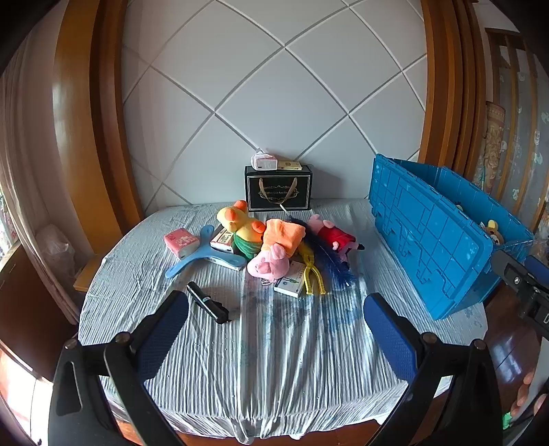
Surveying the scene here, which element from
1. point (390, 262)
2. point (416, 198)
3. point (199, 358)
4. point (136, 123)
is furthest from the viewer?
point (136, 123)

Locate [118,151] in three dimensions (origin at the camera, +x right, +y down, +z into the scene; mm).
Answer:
(-687, -354, 696)

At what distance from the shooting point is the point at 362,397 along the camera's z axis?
0.970 ft

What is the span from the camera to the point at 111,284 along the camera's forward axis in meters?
0.53

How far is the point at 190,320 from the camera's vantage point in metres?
0.46

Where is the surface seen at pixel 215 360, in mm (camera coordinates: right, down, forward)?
(-123, 276, 377)

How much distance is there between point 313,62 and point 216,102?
17.84 inches

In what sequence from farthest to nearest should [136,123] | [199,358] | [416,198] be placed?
[136,123], [416,198], [199,358]

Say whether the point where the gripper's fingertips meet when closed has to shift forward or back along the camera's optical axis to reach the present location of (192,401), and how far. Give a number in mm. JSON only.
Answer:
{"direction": "forward", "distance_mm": 158}

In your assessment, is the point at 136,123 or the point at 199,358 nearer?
the point at 199,358

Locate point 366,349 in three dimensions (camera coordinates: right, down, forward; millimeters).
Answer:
(213, 268, 392)

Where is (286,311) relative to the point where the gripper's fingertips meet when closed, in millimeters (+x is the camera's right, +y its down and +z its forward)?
(33, 163, 365)

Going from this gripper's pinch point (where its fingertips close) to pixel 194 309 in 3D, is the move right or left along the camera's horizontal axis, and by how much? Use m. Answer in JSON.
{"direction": "left", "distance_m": 0.202}

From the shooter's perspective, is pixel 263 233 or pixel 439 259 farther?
pixel 263 233

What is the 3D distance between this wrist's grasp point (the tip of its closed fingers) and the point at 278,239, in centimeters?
38.3

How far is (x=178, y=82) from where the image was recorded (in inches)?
26.25

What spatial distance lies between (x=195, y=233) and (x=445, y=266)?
82.5cm

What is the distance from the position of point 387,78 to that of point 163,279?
1256 millimetres

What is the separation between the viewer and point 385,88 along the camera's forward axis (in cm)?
73.0

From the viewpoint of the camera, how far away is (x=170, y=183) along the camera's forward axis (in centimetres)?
92.6

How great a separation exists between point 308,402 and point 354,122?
40.90 inches

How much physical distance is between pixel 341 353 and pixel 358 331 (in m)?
0.07

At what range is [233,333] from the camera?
0.44 m

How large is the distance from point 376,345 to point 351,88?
98.1cm

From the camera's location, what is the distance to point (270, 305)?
1.679ft

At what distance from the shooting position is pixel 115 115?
1.987 ft
